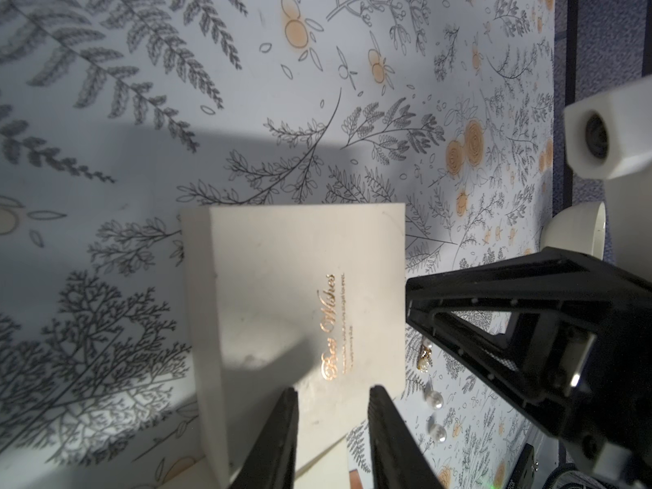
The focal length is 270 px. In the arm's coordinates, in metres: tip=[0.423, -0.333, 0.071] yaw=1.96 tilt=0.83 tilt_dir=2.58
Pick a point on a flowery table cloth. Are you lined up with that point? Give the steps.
Flowery table cloth: pixel (115, 111)
Where the gripper would land if lowered vertically: (311, 387)
Offset right in the picture: about -0.053 m
Offset up in the picture: about 0.091 m
Picture right, in the arm's axes = (cos(yaw), sin(yaw)) = (cos(1.96), sin(1.96)) = (-0.379, 0.925)
Picture up, in the arm's axes = (-sin(yaw), cos(yaw)) = (-0.925, -0.379)
Move = offset right * picture right + offset up * picture up = -0.053 * (-0.379, 0.925) + 0.091 * (-0.925, -0.379) = (-0.064, -0.084) m
Goal = tip + move = (0.423, -0.333) + (-0.064, -0.084) = (0.359, -0.417) m
Distance to move = sqrt((-0.064)^2 + (-0.084)^2) = 0.106 m
Lined up (within 0.02 m)? 0.106 >= 0.02, so no
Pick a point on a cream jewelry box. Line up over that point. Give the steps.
Cream jewelry box: pixel (294, 272)
Where the gripper would land if lowered vertically: (311, 387)
Offset right in the picture: about -0.008 m
Offset up in the picture: about 0.041 m
Picture right, in the arm's axes = (cos(yaw), sin(yaw)) = (cos(1.96), sin(1.96)) = (-0.379, 0.925)
Picture up, in the arm's axes = (-sin(yaw), cos(yaw)) = (-0.925, -0.379)
Move = offset right * picture right + offset up * picture up = -0.008 * (-0.379, 0.925) + 0.041 * (-0.925, -0.379) = (-0.035, -0.023) m
Goal = tip + move = (0.423, -0.333) + (-0.035, -0.023) = (0.388, -0.356) m
Distance to move = sqrt((-0.035)^2 + (-0.023)^2) = 0.042 m
Lined up already (within 0.02 m)? 0.042 >= 0.02, so no
